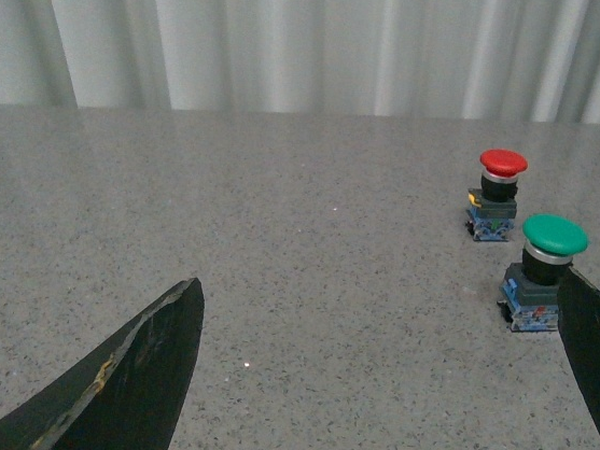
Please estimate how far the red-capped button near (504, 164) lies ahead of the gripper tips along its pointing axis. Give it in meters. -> Close to 0.241 meters.
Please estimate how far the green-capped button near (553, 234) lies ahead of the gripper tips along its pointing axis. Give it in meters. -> Close to 0.139 meters.
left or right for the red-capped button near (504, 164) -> My answer: right.
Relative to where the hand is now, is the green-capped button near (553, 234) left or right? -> Pretty sure it's right.
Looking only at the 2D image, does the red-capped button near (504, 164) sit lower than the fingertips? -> No.
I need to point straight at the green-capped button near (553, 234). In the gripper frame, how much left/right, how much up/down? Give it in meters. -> It's 0.126 meters to the right and 0.081 meters down.
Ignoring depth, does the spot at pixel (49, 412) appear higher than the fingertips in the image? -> No.
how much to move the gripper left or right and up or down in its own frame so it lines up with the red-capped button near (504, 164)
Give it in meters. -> The in-plane displacement from the gripper axis to the red-capped button near (504, 164) amounts to 0.132 meters to the right and 0.082 meters down.
